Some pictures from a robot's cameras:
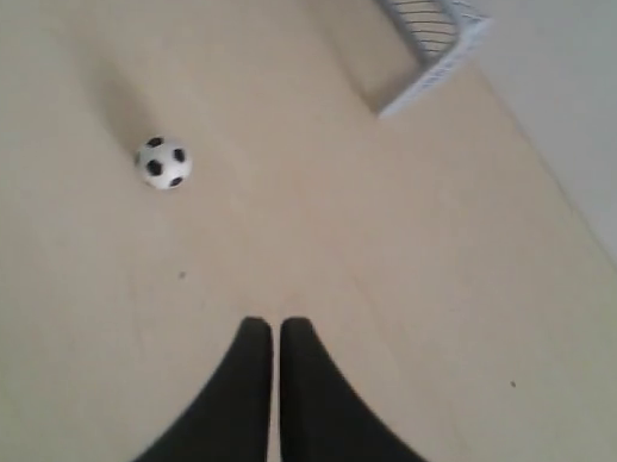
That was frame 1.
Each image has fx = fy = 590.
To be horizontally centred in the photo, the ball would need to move right.
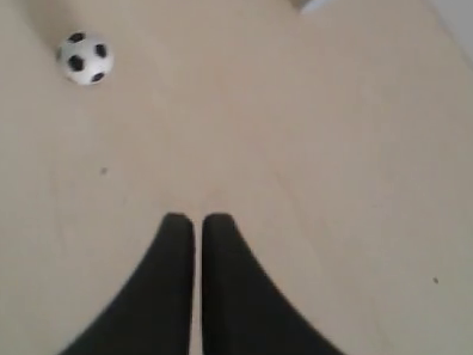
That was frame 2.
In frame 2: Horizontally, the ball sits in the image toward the left.
